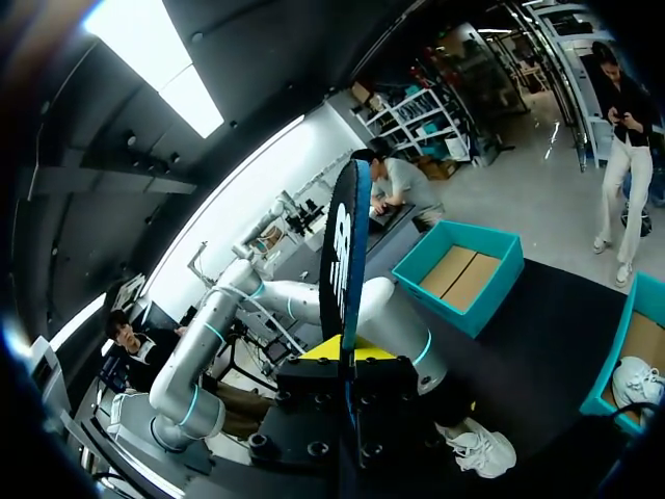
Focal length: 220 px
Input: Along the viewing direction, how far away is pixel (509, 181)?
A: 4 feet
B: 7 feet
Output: B
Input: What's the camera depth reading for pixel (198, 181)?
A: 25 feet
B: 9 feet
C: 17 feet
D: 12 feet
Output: D
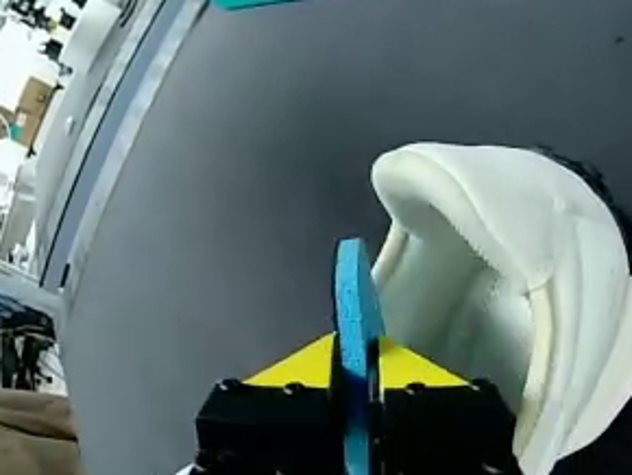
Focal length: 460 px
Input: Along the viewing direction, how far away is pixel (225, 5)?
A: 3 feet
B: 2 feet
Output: B
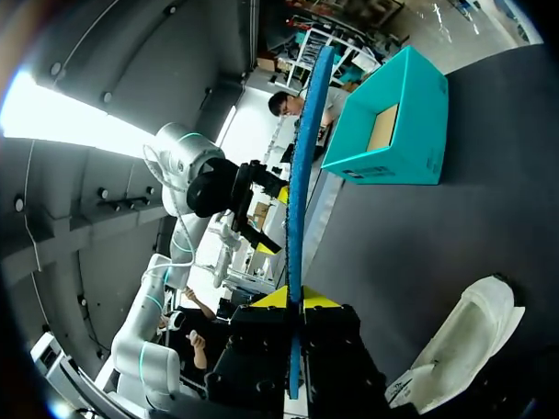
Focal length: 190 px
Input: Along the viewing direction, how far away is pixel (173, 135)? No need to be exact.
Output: 1 foot
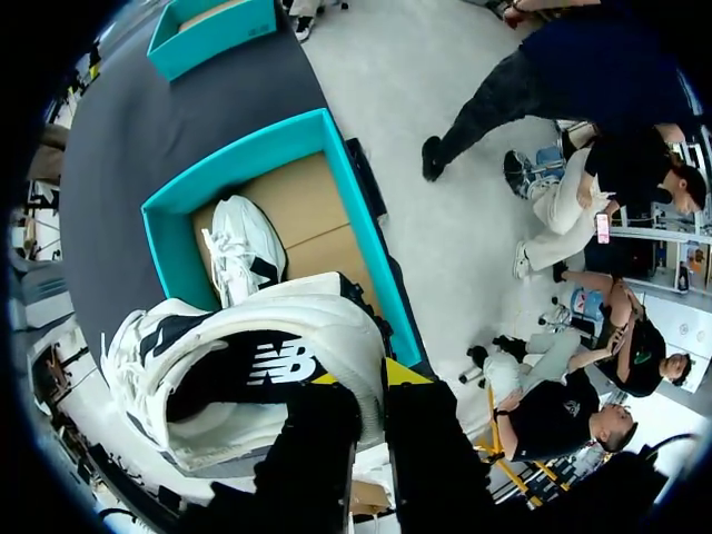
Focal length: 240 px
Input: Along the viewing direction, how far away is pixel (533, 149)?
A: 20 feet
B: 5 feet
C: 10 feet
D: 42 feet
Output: B
